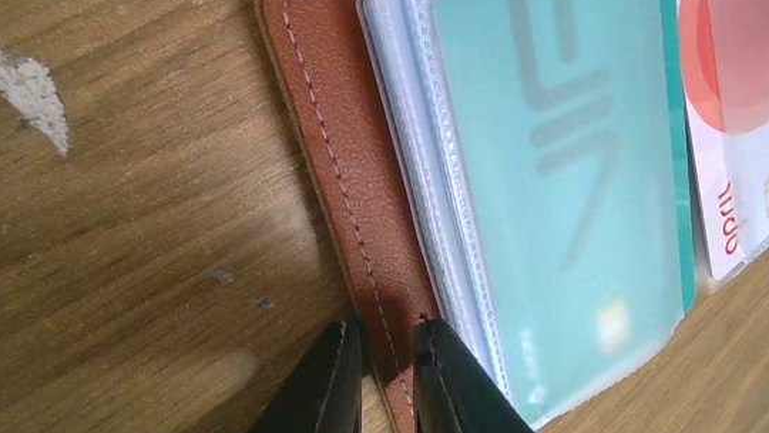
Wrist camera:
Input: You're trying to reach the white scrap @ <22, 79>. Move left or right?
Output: left
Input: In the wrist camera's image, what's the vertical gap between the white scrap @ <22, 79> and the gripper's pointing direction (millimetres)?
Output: up by 51 mm
